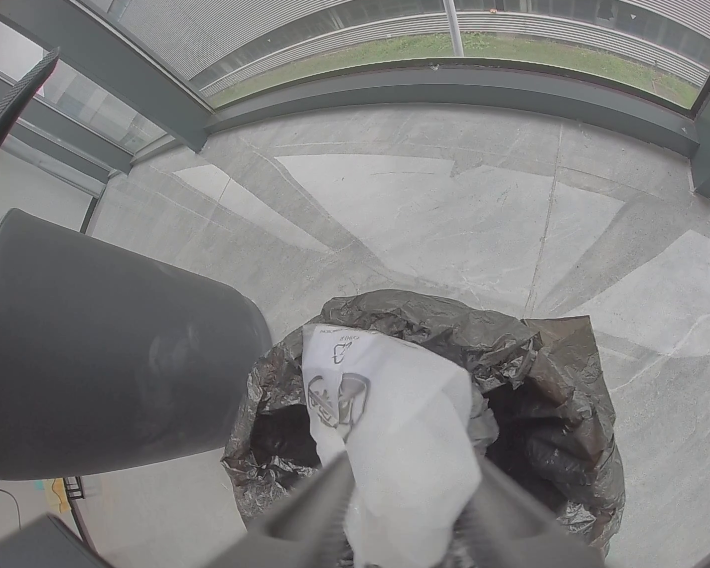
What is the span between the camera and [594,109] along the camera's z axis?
255 millimetres

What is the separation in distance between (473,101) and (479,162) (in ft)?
0.472

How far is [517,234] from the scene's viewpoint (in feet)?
0.994

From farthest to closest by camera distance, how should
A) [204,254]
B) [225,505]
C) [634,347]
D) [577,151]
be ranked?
[204,254]
[225,505]
[577,151]
[634,347]

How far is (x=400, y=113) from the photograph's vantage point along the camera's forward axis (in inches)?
18.02

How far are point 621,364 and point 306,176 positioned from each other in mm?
615

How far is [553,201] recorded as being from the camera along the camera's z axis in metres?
0.288

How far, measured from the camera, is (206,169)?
30.21 inches

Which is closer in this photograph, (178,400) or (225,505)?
(178,400)

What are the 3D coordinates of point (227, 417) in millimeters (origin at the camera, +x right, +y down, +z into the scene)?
(-202, 196, 350)

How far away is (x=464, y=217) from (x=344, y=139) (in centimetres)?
31.3

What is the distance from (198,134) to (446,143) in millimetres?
875

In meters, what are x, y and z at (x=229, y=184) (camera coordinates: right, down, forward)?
(-0.341, -0.269, 0.659)

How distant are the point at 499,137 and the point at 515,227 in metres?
0.170

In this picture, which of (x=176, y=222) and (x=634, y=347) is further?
(x=176, y=222)

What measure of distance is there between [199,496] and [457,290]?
751 mm

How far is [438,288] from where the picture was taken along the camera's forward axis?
1.109ft

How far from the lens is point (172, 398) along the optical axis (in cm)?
27.5

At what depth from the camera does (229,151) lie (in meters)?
0.724

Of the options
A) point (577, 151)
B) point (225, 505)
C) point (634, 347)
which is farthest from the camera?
point (225, 505)

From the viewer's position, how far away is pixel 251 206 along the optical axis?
0.578m

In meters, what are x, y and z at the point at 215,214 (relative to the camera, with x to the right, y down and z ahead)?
(-0.366, -0.183, 0.645)

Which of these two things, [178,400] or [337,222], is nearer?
[178,400]
